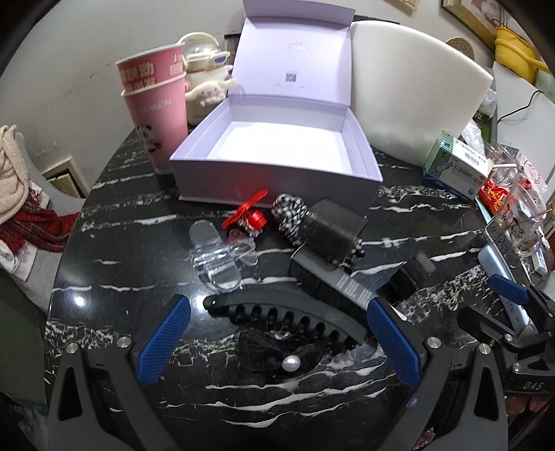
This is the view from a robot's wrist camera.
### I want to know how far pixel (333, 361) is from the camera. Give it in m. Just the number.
0.142

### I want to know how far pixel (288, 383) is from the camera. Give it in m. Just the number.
0.132

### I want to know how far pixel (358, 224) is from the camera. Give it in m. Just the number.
0.159

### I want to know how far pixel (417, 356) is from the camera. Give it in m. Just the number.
0.057

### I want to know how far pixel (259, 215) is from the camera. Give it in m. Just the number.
0.199

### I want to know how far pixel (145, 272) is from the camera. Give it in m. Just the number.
0.178

